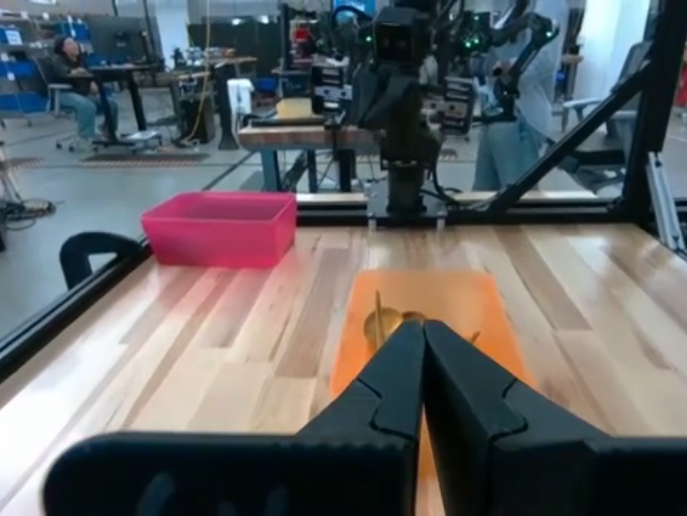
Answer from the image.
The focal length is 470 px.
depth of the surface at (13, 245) approximately 3140 mm
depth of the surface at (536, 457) approximately 47 mm
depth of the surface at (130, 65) approximately 4695 mm
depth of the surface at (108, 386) approximately 413 mm
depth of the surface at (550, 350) approximately 413 mm
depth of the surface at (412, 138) approximately 666 mm
